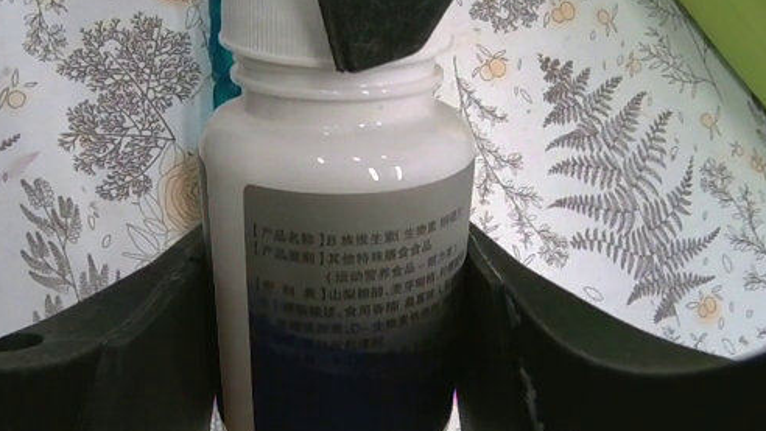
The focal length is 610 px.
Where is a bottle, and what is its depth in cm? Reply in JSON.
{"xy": [338, 173], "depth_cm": 9.3}
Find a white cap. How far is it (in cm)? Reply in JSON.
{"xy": [273, 19], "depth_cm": 9.2}
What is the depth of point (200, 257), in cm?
11.4
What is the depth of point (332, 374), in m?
0.101
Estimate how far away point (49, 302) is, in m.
0.248
